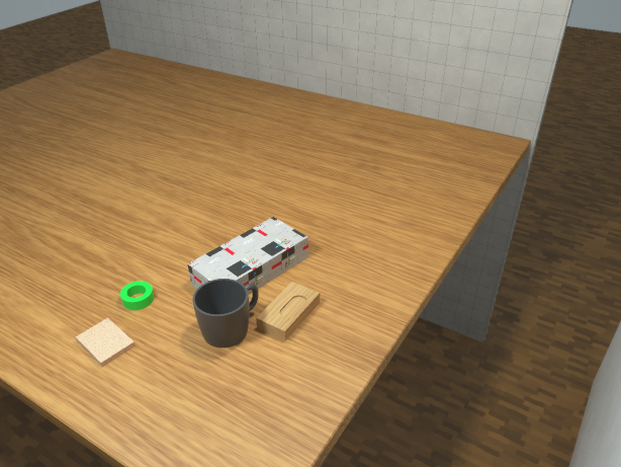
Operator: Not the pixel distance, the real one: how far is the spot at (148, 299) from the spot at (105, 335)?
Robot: About 9.6 cm
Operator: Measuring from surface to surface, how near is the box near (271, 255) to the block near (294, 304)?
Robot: About 4.6 cm
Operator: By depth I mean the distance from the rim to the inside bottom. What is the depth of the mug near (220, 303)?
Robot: About 7.0 cm
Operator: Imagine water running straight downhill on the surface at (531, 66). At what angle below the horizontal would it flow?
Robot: About 90 deg
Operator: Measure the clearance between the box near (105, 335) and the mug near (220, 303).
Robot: About 10.3 cm
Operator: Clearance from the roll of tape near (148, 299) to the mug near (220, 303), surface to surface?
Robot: About 11.0 cm
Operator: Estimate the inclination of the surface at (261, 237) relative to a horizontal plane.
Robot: About 0 deg
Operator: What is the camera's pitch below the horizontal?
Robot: About 36 deg
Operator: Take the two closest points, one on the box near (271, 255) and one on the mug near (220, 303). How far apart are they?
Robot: About 0.6 cm
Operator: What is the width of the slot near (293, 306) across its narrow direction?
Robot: About 2.8 cm
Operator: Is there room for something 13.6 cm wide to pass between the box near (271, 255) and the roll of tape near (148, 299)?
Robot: No
